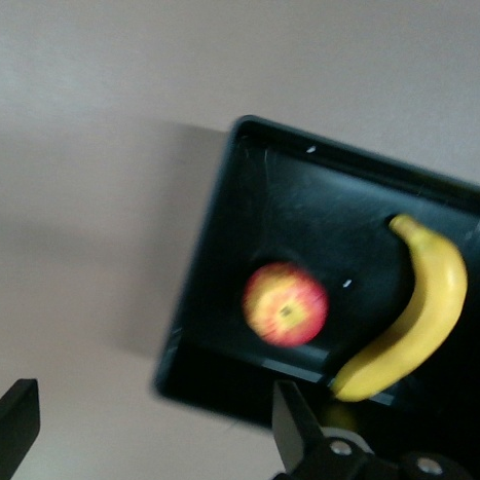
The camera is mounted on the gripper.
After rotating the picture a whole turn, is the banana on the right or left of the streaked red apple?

right

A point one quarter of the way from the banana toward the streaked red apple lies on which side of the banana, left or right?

left

